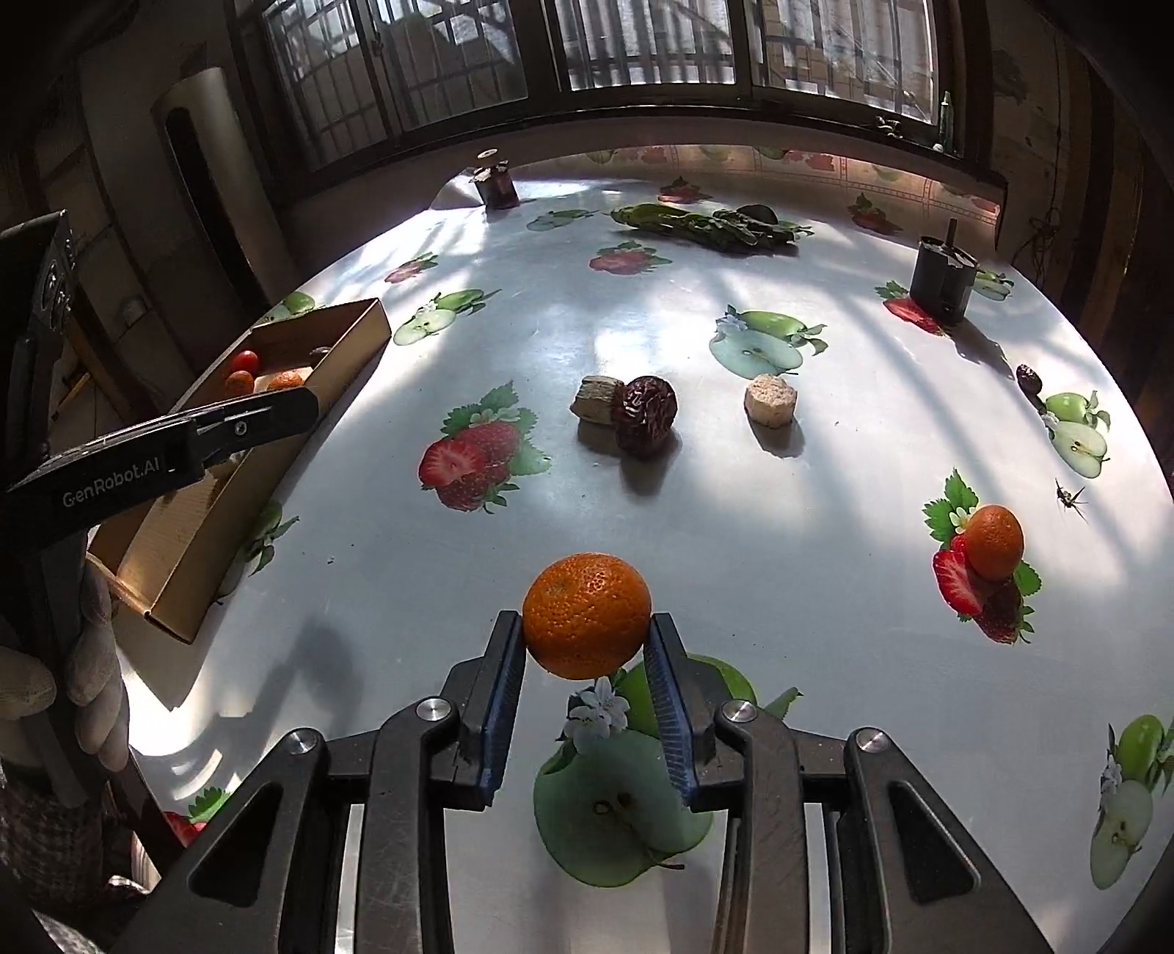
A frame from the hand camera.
**i need the depth for the little orange
(Unit: centimeters)**
~10.6 cm

**For my lab report, what is the width of the little orange? (Unit: centimeters)**
~3.3 cm

**Range to the pale chunk? (Unit: centimeters)**
~21.8 cm

